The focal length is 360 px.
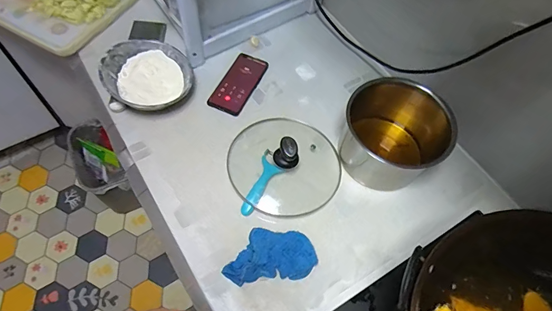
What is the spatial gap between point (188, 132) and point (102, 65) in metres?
0.221

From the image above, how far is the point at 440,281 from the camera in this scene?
1.703ft

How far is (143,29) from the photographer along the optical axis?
88.8 cm

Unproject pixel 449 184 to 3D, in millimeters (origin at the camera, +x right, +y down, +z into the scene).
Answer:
(339, 58, 723)

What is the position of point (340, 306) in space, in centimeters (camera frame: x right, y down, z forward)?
(10.8, 25.3, 59.0)

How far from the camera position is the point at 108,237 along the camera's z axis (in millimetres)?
1337

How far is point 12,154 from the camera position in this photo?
139.8 cm

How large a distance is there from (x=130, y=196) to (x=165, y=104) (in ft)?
2.672

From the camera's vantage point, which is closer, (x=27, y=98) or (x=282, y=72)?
(x=282, y=72)

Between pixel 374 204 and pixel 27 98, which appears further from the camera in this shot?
pixel 27 98

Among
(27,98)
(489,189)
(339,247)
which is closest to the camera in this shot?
(339,247)

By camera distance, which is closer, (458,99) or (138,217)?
(458,99)

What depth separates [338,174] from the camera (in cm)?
72.0

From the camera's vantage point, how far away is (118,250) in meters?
1.325

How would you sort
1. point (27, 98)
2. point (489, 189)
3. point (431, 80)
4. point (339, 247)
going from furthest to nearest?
point (27, 98)
point (431, 80)
point (489, 189)
point (339, 247)

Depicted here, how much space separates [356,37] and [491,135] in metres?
0.442

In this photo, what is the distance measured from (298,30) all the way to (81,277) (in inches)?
44.94

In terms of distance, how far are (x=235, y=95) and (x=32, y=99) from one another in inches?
37.07

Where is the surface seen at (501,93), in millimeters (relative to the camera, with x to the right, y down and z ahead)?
(473, -129, 797)

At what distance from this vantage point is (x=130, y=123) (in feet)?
2.455

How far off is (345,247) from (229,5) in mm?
587

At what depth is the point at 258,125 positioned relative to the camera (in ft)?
2.508

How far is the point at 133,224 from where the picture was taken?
1370 mm
